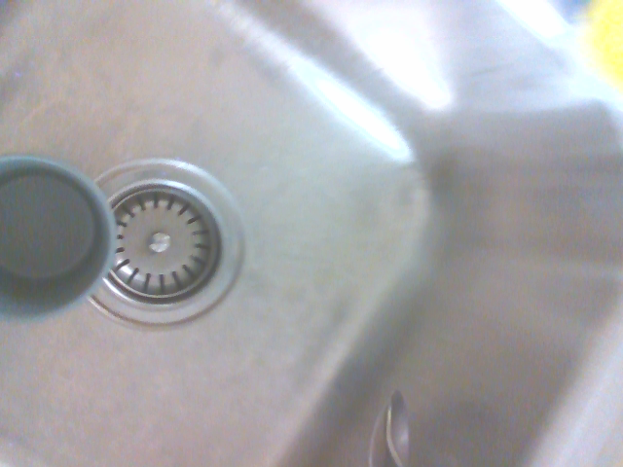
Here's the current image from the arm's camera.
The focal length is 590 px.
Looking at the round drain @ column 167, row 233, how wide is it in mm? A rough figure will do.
Approx. 69 mm.
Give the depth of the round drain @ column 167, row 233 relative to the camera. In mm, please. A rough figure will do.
Approx. 412 mm.
